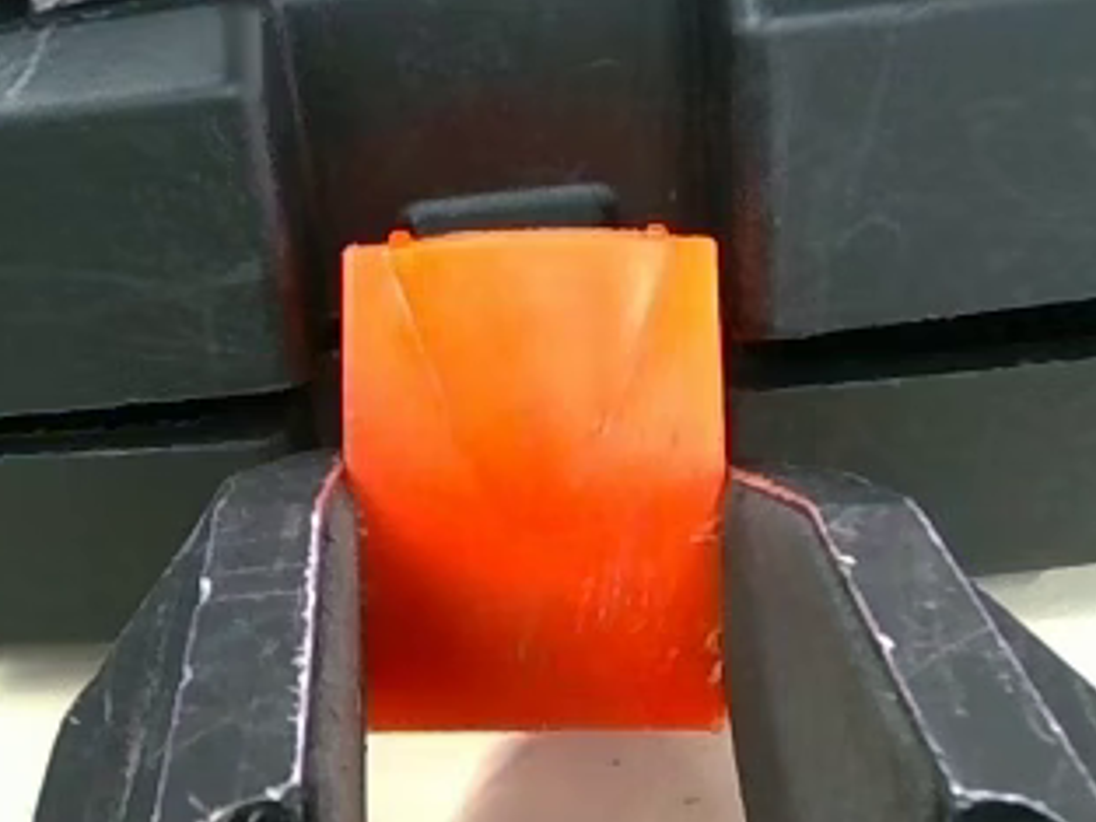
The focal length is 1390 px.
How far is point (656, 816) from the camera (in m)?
0.109
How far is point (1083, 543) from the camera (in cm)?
12.4
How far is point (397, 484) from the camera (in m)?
0.100
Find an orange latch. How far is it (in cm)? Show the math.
Position in the image: (533, 376)
Edges: (532, 234), (539, 727)
Size in pixels = sqrt((539 - 532)^2 + (727 - 234)^2) = 493 px
Real size ≈ 3.6 cm
Depth = focal length * real size / size in pixels = 1390 * 3.6 / 493 = 10.2 cm
